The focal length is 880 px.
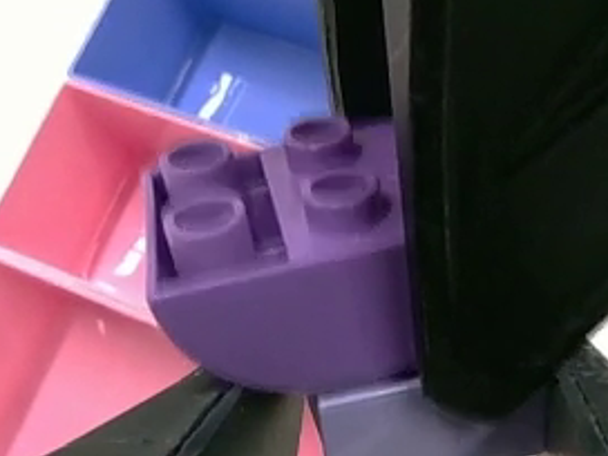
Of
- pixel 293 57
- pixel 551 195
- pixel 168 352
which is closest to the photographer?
pixel 551 195

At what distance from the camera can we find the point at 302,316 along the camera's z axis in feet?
0.341

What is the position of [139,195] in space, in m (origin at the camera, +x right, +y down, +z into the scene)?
(-0.075, -0.015, 0.425)

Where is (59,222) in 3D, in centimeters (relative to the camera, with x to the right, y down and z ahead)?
(-10.2, -0.2, 39.5)

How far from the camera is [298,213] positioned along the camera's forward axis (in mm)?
105

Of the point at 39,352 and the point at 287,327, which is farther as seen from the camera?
the point at 39,352

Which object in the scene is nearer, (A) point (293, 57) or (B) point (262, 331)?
(B) point (262, 331)

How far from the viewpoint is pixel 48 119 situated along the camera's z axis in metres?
0.370

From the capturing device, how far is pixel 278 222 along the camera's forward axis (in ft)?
0.346

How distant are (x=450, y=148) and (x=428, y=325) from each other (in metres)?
0.023

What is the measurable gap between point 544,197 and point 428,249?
0.013 metres

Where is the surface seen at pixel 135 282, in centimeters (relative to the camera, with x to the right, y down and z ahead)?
(-7.5, 2.5, 41.3)

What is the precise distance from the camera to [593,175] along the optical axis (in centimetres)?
8.8

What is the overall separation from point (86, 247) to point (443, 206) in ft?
1.133

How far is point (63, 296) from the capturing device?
40.3 centimetres

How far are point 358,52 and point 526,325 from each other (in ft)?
0.148

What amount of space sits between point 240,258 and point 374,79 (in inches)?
1.42

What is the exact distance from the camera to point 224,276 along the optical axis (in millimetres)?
99

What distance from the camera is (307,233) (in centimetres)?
10.3

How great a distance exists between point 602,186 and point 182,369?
1.060ft

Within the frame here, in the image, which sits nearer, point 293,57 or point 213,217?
point 213,217

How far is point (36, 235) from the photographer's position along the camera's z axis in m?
0.385

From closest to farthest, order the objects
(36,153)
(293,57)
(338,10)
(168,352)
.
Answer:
(338,10) < (36,153) < (168,352) < (293,57)
